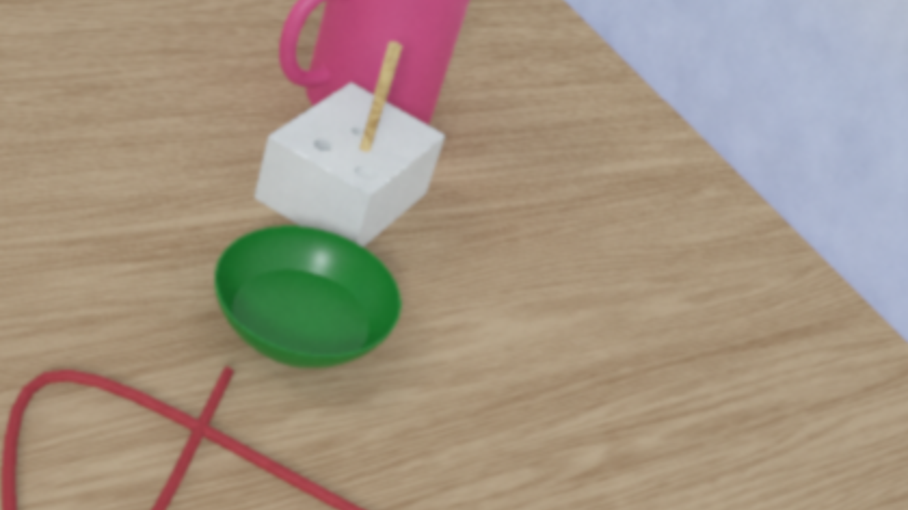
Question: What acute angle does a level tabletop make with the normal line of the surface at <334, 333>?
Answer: Around 90°.

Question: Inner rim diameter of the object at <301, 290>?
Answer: Around 8.6 cm.

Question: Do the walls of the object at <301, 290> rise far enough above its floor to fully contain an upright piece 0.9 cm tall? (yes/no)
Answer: Yes.

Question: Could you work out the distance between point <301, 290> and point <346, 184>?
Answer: Around 5.8 cm.

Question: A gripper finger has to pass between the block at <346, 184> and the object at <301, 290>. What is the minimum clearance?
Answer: Around 1.5 cm.

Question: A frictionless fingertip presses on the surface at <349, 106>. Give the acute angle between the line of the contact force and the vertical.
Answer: Around 0°.

